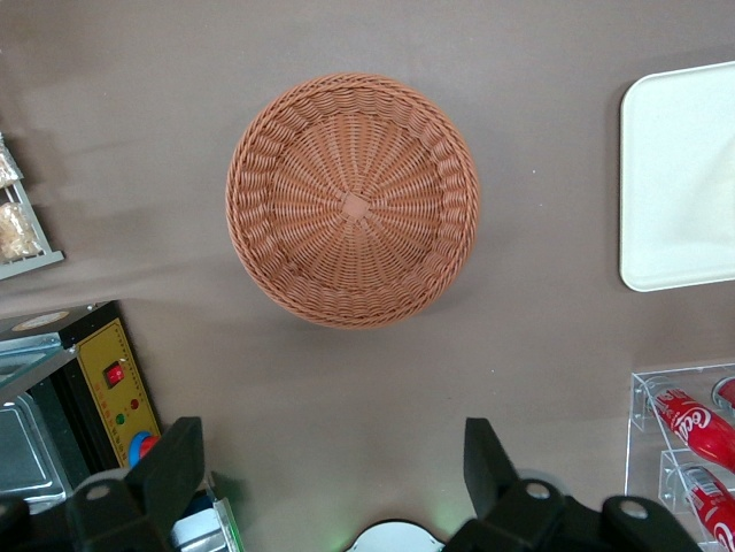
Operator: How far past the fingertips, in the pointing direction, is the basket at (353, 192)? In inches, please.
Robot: 16.0 inches
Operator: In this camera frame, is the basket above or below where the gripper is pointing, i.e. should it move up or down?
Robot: up
